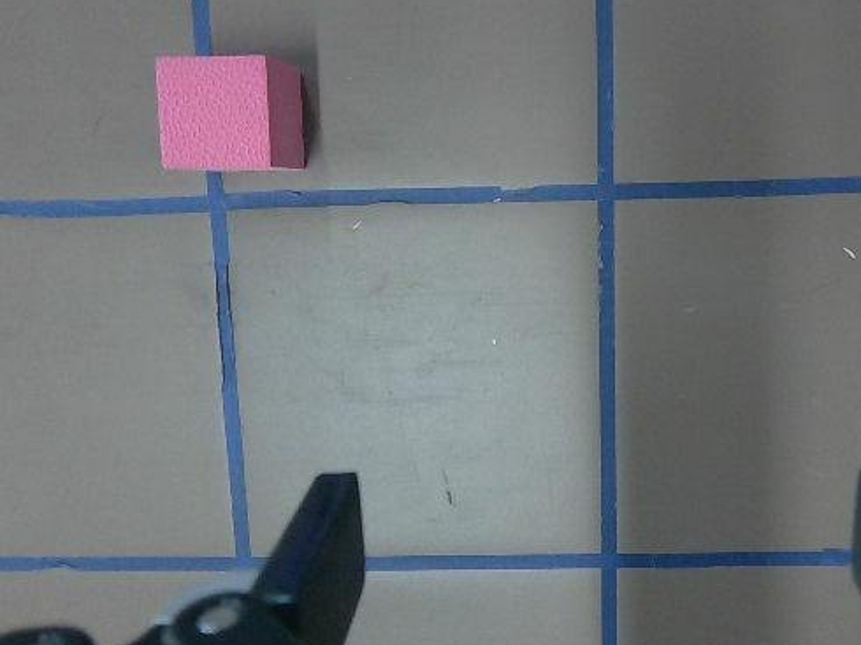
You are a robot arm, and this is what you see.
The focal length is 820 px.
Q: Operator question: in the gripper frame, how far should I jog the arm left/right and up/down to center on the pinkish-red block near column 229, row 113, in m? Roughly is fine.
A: 0.19 to the left and 0.07 up
